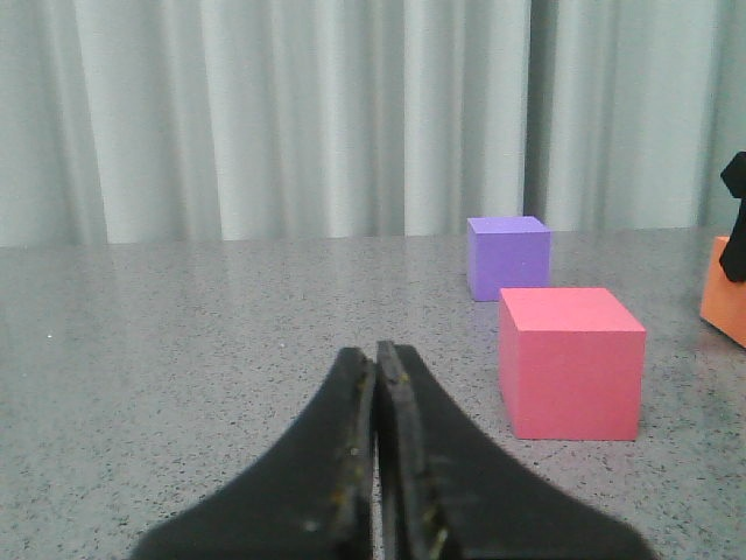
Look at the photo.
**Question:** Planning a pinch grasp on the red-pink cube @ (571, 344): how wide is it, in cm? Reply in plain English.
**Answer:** The estimated width of the red-pink cube @ (571, 344) is 7.4 centimeters.

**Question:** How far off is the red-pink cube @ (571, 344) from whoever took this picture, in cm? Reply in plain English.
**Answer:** The distance from the camera to the red-pink cube @ (571, 344) is 27.7 centimeters.

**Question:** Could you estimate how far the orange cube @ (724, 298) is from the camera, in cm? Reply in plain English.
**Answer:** In camera coordinates, the orange cube @ (724, 298) has a depth of 40.2 centimeters.

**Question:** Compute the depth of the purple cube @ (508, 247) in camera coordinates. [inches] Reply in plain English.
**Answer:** The estimated depth of the purple cube @ (508, 247) from the camera is 18.6 inches.

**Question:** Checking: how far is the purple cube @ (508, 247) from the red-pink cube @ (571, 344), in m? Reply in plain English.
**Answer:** A straight line from the purple cube @ (508, 247) to the red-pink cube @ (571, 344) would be 0.201 meters long.

